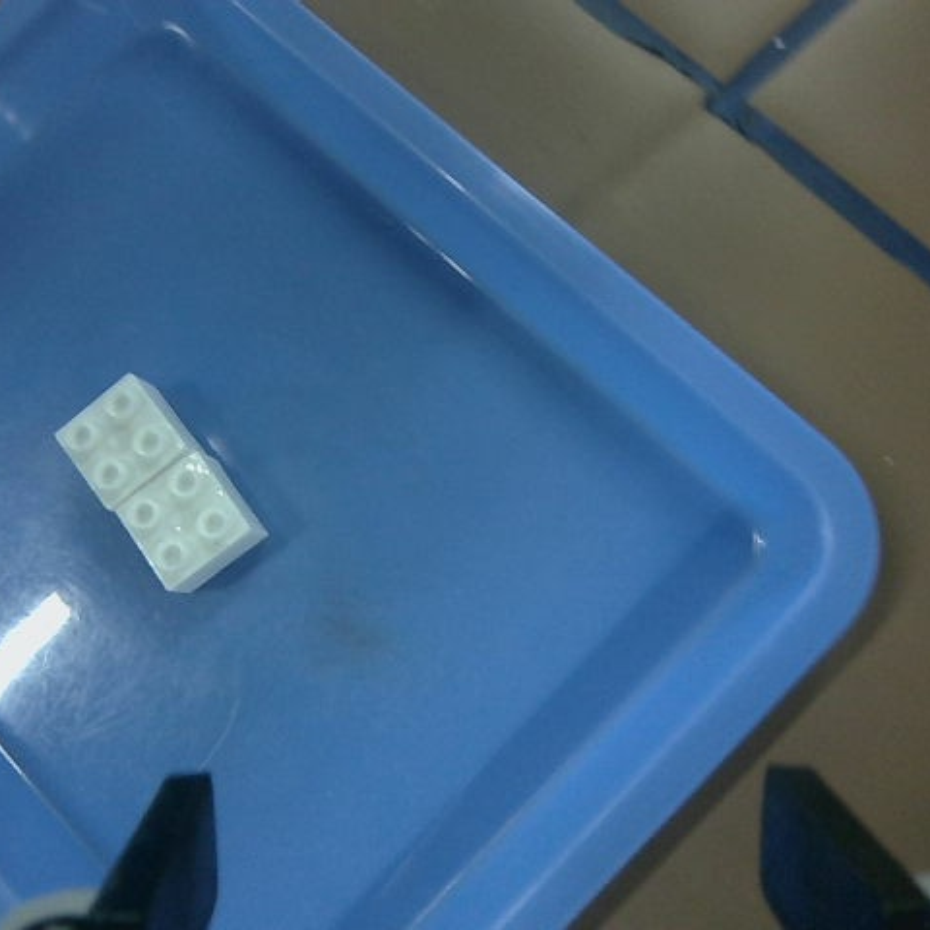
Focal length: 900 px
1. Along the gripper's forward direction, how far do the fingertips have left to the blue tray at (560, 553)?
(1) 51 centimetres
(2) 6 centimetres
(3) 12 centimetres
(4) 25 centimetres
3
2. How far do I need to slide sideways to line up with the blue tray?
(1) right: 3 centimetres
(2) left: 3 centimetres
1
3. To point my fingers straight at the blue tray, up or down in my image?
(1) up
(2) down
1
